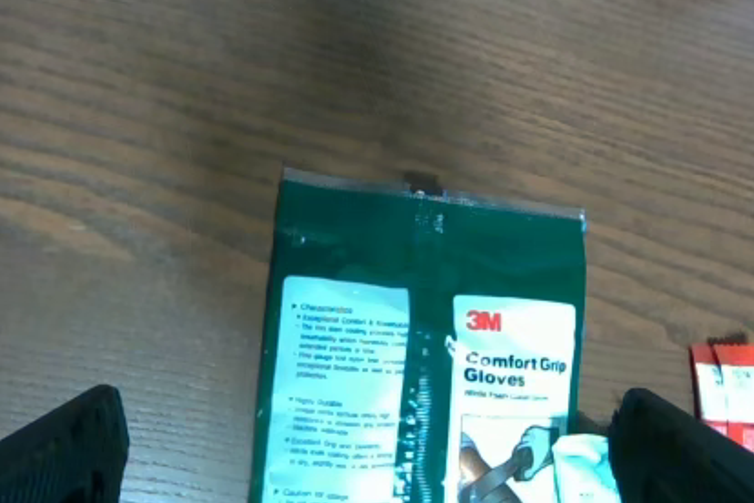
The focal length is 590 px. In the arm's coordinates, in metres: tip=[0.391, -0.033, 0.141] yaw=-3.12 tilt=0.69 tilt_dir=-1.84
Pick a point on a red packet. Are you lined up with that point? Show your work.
Red packet: at (727, 363)
Spot straight below the gripper: (279, 371)
Gap right in the image ≈ 0.208 m
Gap up in the image ≈ 0.002 m
Image right, in the arm's axes = (cos(yaw), sin(yaw)) = (cos(-3.12), sin(-3.12)) = (-1.000, -0.022)
Image up, in the arm's axes = (-sin(yaw), cos(yaw)) = (0.022, -1.000)
Move = gap right × image right + gap up × image up = 0.208 × (-1.000, -0.022) + 0.002 × (0.022, -1.000) = (-0.208, -0.007) m
Goal = tip + move = (0.391, -0.033) + (-0.208, -0.007) = (0.183, -0.040) m
Distance to move = √((-0.208)² + (-0.007)²) = 0.208 m
Lined up (within 0.02 m)? 0.208 ≥ 0.02, so no
